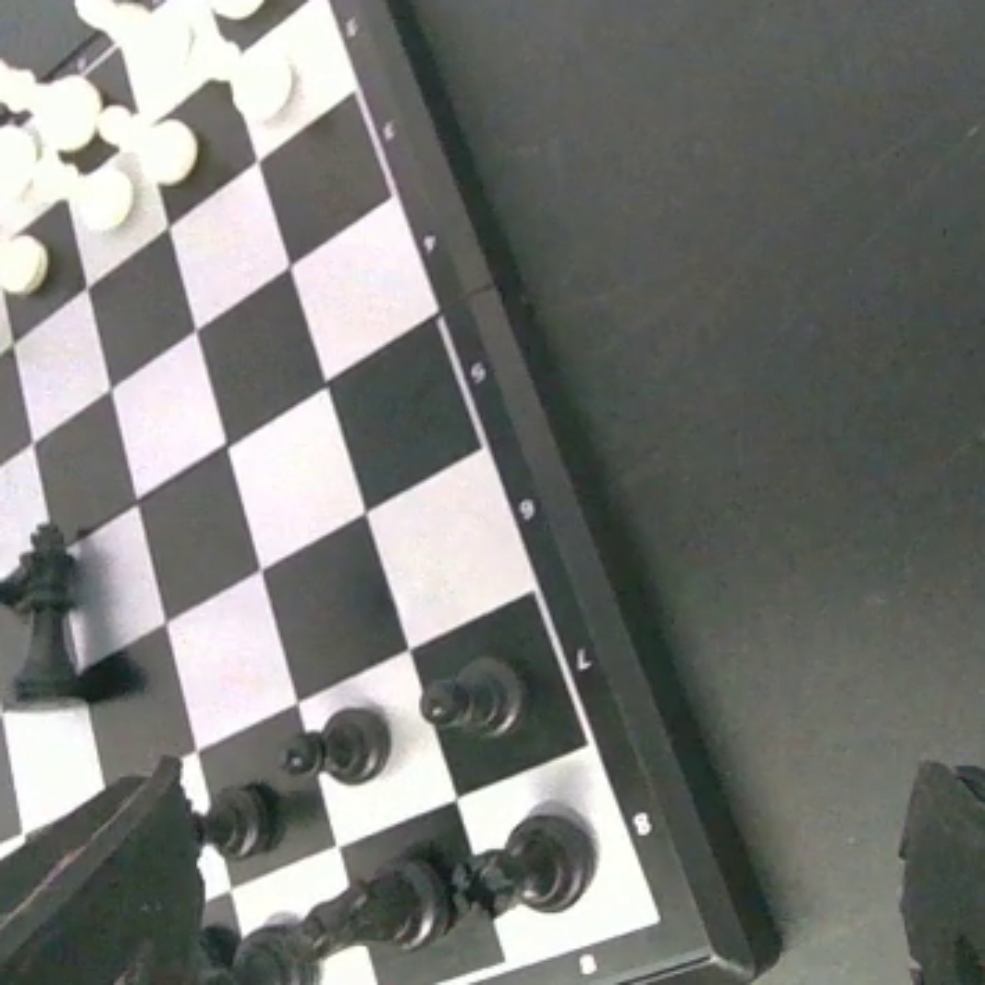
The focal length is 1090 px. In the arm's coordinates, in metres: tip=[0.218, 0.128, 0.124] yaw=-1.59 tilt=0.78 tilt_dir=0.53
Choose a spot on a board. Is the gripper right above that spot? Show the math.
Board: at (525, 509)
Where the gripper would land: (841, 740)
Offset right in the picture ≈ -0.056 m
Offset up in the picture ≈ 0.045 m
Picture right, in the arm's axes = (cos(yaw), sin(yaw)) = (cos(-1.59), sin(-1.59)) = (-0.019, -1.000)
Picture up, in the arm's axes = (-sin(yaw), cos(yaw)) = (1.000, -0.019)
Move = offset right * picture right + offset up * picture up = -0.056 * (-0.019, -1.000) + 0.045 * (1.000, -0.019) = (0.046, 0.055) m
New position = tip + move = (0.218, 0.128) + (0.046, 0.055) = (0.264, 0.183) m
Distance to move = sqrt(0.046^2 + 0.055^2) = 0.072 m
Lined up (within 0.02 m)? 0.072 >= 0.02, so no
